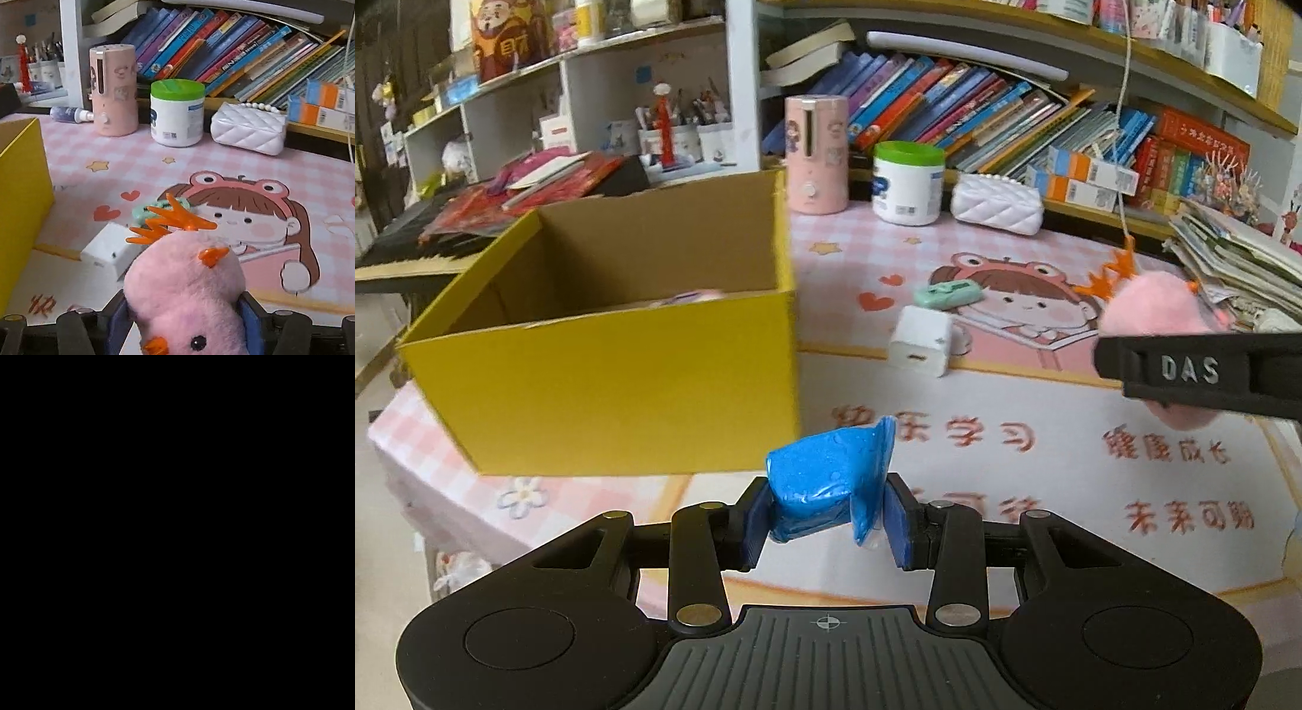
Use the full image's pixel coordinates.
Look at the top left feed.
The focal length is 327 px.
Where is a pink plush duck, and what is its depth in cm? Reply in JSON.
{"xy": [189, 306], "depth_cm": 11.3}
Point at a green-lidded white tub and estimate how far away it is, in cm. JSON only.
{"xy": [177, 112], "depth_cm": 49.7}
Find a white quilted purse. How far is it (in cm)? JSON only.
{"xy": [249, 126], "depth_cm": 50.0}
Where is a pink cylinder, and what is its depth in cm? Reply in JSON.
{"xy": [113, 89], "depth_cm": 51.9}
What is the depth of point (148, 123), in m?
0.627
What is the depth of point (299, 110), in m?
0.550
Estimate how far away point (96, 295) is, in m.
0.294
